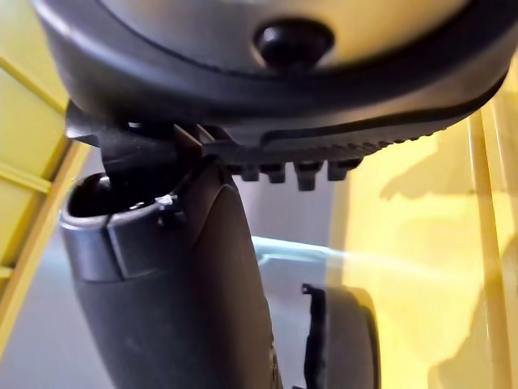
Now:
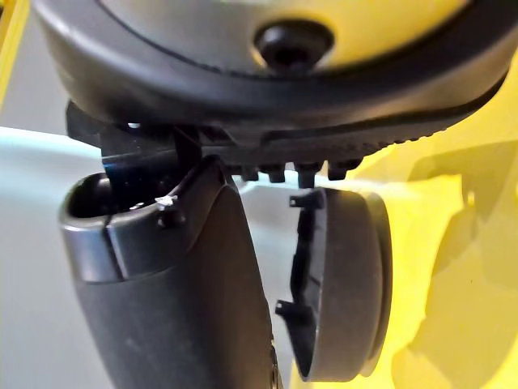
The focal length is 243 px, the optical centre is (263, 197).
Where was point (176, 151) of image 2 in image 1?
on the gripper
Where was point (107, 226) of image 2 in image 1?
on the gripper
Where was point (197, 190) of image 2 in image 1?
on the gripper
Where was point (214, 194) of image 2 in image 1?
on the gripper
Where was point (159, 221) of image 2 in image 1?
on the gripper
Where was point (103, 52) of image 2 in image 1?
on the gripper
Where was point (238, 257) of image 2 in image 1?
on the gripper
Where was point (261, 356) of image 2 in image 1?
on the gripper
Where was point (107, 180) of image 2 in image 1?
on the gripper
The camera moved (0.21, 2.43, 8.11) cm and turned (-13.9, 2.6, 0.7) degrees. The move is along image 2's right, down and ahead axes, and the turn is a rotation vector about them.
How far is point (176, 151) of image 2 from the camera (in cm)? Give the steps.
Same point in image 1: it moves with the camera, so can't triangulate
Depth ≈ 6.1 cm
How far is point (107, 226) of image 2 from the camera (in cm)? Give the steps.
Same point in image 1: it moves with the camera, so can't triangulate
Depth ≈ 5.0 cm
